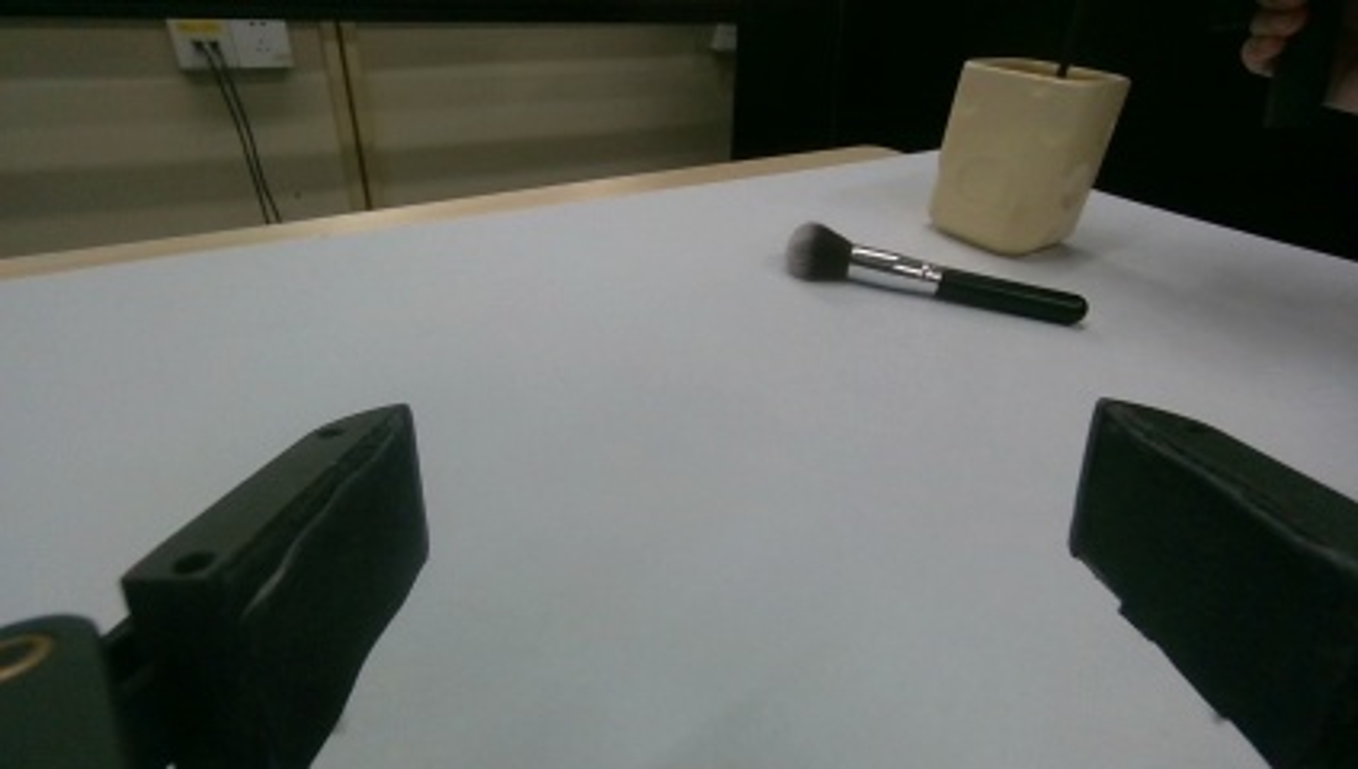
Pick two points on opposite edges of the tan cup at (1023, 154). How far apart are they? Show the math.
Actual span ≈ 9.6 cm
Edge pixels: (945, 134), (1093, 173)
Span in pixels = √((1093 - 945)² + (173 - 134)²) = 153 px
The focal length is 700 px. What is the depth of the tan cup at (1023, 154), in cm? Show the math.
Distance = focal length · actual span / span in pixels = 700 · 9.6 / 153 = 43.9 cm
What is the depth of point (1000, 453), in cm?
27.6
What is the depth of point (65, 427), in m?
0.249
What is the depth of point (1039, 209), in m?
0.436
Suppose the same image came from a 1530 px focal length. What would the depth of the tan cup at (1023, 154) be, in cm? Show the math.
Distance = focal length · actual span / span in pixels = 1530 · 9.6 / 153 = 96.0 cm
